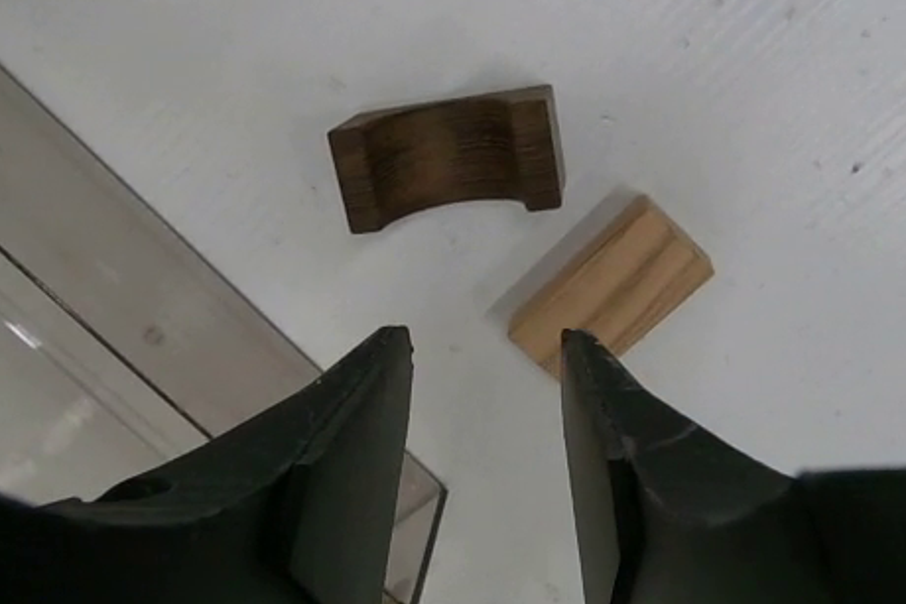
Question: Which way along the image's horizontal axis does the dark brown arch block at x=448, y=158 need to go to meet the pale tan block at x=611, y=280? Reply with left or right.
Answer: right

Question: Determine whether a 4cm forward translation of the gripper leaves the fingertips short of the point level with the dark brown arch block at x=448, y=158.
Answer: yes

Question: Which way does the dark brown arch block at x=448, y=158 have to go in the picture to reach the pale tan block at x=611, y=280? Up or down?
Answer: down

